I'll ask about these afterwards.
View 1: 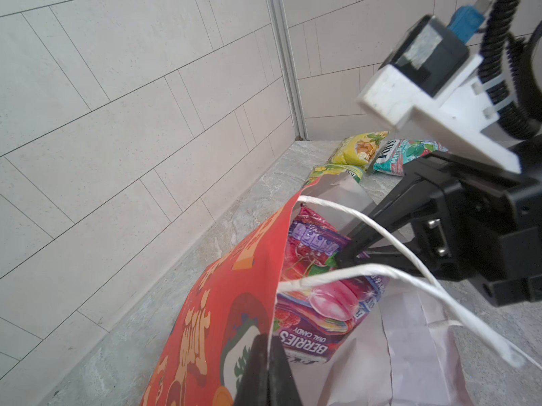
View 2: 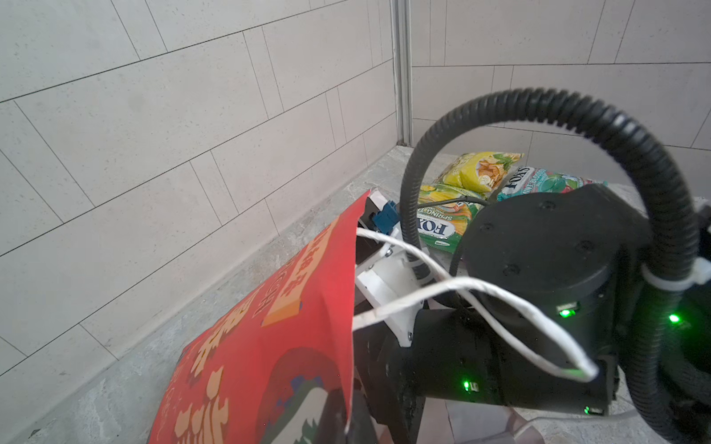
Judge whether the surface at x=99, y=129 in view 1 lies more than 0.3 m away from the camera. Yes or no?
yes
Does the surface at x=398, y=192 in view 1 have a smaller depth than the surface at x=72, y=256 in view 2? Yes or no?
yes
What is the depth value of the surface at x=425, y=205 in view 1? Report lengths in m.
0.157 m
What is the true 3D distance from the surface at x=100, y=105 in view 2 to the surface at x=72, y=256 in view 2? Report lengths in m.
0.188 m
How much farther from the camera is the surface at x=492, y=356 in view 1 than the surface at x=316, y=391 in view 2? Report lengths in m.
0.170 m
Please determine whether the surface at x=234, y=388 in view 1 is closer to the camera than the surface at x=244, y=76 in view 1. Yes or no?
yes
